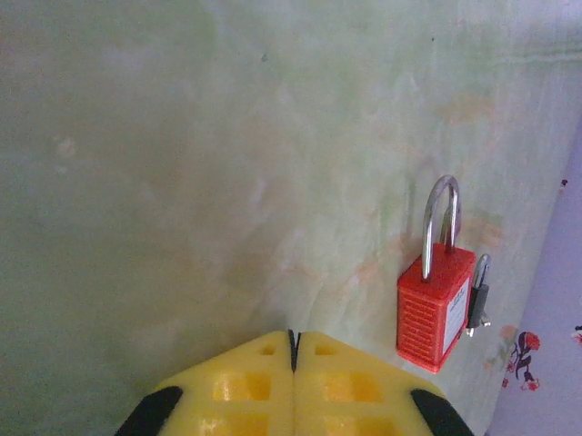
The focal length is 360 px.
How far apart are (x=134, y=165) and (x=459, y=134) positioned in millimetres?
159

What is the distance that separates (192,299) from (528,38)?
269 millimetres

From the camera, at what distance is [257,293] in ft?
0.29

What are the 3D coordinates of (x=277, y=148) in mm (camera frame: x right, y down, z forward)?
(-3, -16, 82)

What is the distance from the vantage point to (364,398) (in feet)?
0.23

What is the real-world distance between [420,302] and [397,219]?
0.04 m

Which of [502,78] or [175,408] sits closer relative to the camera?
[175,408]

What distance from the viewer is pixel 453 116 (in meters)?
0.16

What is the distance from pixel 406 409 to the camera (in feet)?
0.18

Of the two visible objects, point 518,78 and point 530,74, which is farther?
point 530,74

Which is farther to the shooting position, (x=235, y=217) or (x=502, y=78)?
(x=502, y=78)

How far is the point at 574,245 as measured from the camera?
0.63 m

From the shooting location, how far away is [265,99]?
76 mm

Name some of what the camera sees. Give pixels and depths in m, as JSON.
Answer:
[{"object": "padlock", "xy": [435, 309], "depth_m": 0.146}]

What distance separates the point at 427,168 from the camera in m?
0.15

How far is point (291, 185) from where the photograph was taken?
0.292 feet

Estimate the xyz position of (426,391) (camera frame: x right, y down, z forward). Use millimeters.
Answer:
(23, 30, 61)

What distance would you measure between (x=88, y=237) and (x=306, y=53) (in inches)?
2.38
